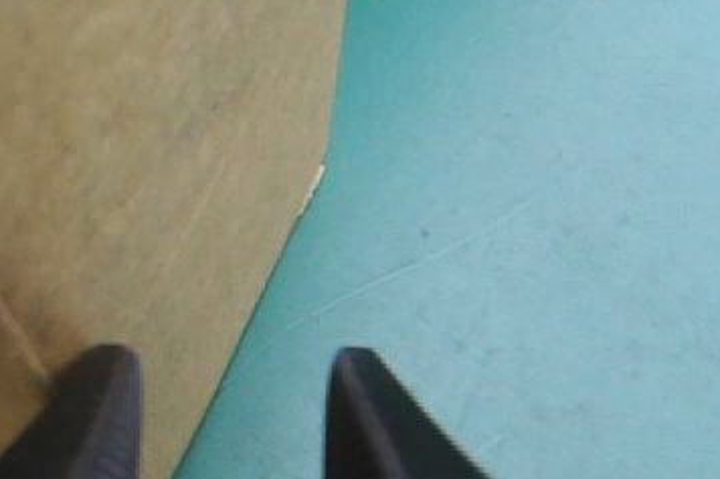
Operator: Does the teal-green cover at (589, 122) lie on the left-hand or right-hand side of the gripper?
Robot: Right for the teal-green cover at (589, 122).
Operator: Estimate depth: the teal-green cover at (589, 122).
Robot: 0.251 m, roughly.
